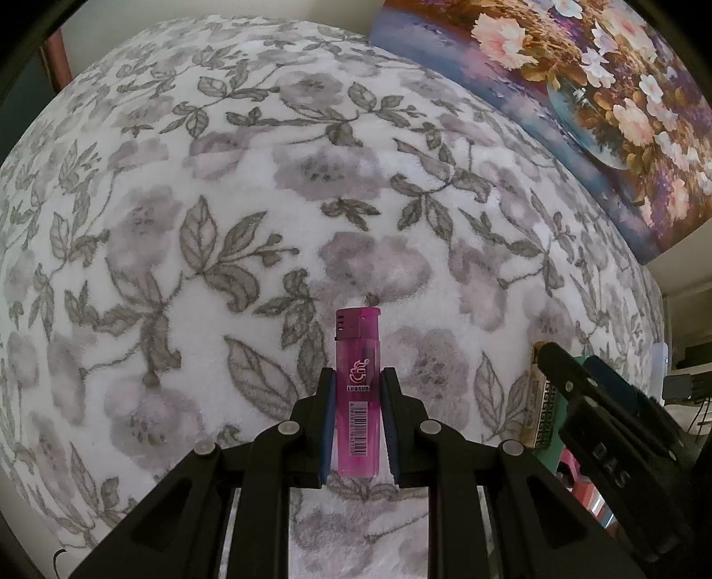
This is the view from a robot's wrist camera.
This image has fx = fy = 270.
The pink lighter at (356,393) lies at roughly 114 mm from the camera.
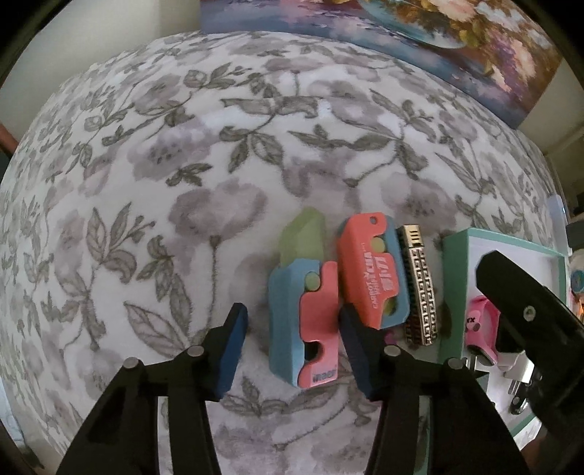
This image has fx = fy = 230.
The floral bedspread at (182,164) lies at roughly 151 mm from the camera.
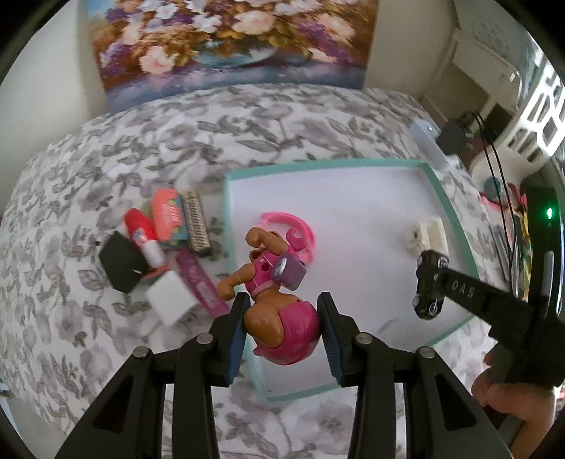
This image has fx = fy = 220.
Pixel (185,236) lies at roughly 211 mm from the camera.
